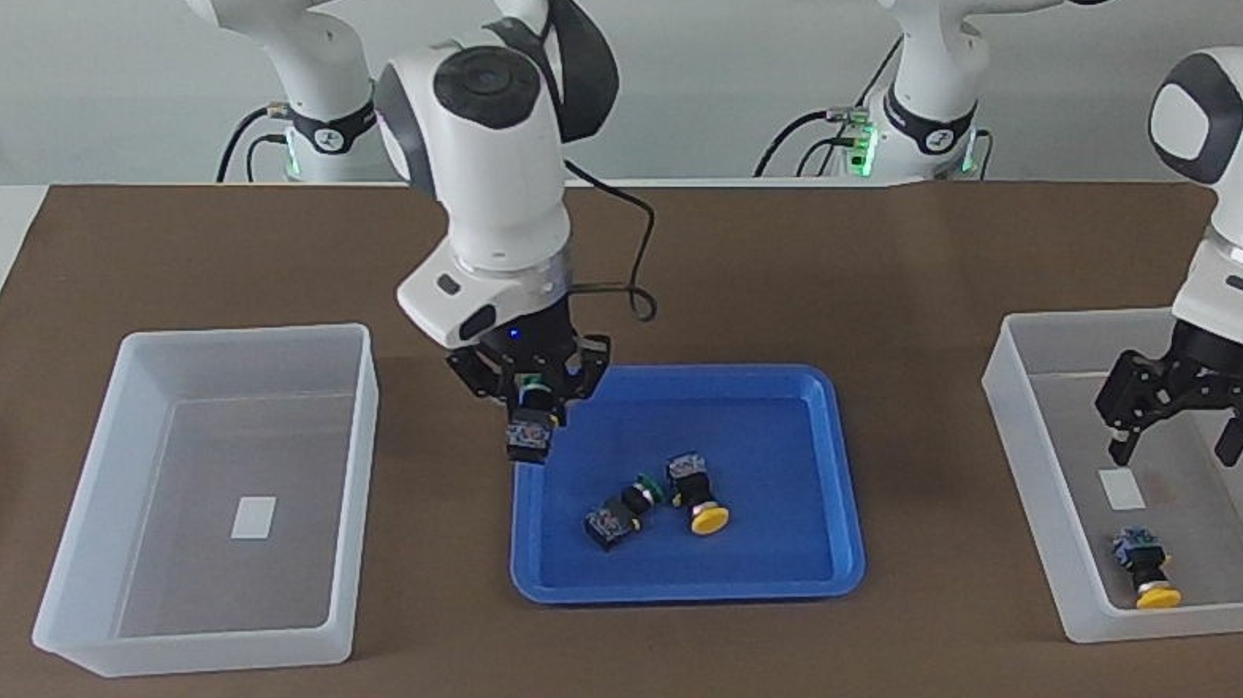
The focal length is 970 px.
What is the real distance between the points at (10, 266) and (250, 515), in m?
0.480
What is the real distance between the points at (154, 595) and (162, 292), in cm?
38.9
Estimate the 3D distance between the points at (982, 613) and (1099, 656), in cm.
10.8
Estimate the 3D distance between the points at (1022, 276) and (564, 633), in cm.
69.0
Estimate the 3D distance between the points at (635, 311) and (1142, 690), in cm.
63.5
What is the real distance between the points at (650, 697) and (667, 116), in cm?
135.7
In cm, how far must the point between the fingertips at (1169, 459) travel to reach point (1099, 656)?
20.9
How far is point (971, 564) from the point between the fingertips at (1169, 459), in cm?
21.6
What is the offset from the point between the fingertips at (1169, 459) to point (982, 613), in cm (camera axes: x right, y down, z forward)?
-11.7, 15.5, 11.1
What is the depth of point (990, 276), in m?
1.165
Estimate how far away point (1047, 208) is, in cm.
123.0
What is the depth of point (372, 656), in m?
0.882
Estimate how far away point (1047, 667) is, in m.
0.890
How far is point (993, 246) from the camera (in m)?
1.188
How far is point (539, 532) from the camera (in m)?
0.947
